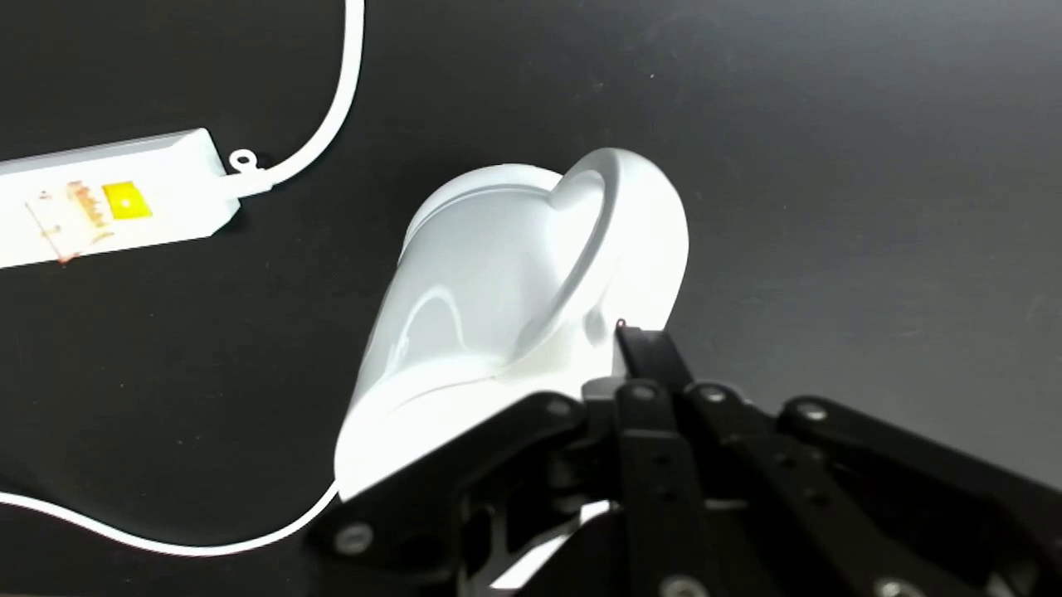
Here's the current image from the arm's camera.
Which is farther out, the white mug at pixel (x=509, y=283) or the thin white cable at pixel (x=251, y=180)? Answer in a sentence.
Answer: The thin white cable, it's more distant.
